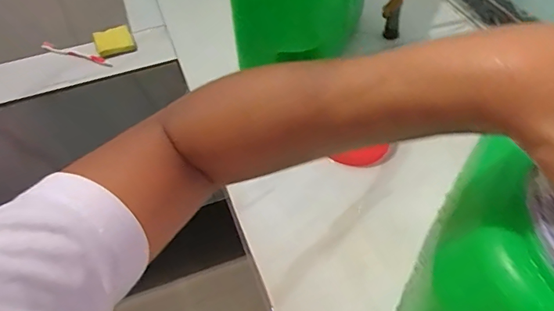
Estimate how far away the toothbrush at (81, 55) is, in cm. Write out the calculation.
Edges: (41, 46), (112, 65)
True size parallel to the image plane ≈ 15.5 cm
Size in pixels = √((112 - 41)² + (65 - 46)²) = 73 px
Focal length ≈ 440 px
Depth = focal length × true size / size in pixels = 440 × 15.5 / 73 = 93.4 cm
